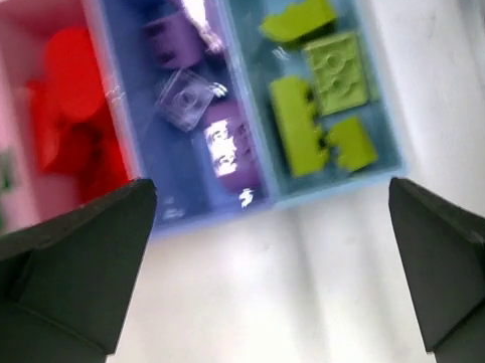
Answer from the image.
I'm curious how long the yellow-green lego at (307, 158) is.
about 6.5 centimeters

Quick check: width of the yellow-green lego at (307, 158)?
about 2.3 centimeters

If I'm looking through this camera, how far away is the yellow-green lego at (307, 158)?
about 25.1 centimeters

